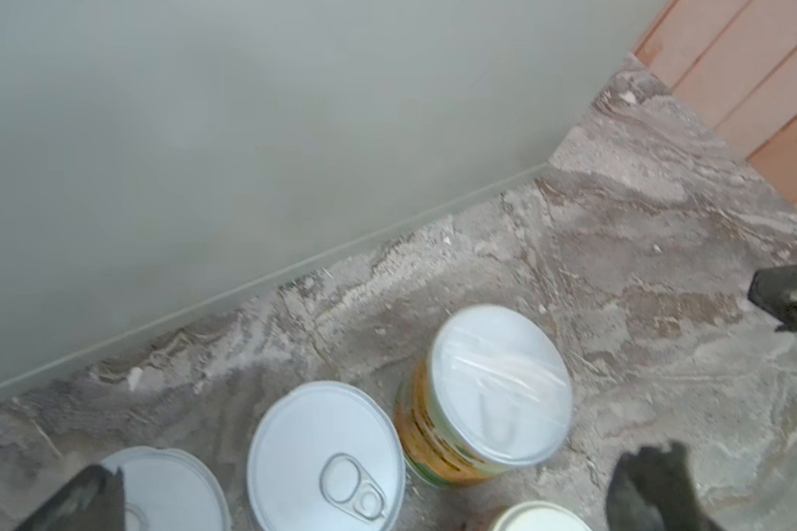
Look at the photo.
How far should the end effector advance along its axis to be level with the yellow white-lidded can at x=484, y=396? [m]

0.119 meters

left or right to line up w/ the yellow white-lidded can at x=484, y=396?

right

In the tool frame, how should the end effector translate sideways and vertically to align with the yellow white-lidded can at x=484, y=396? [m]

0.065 meters to the right, then 0.105 meters down

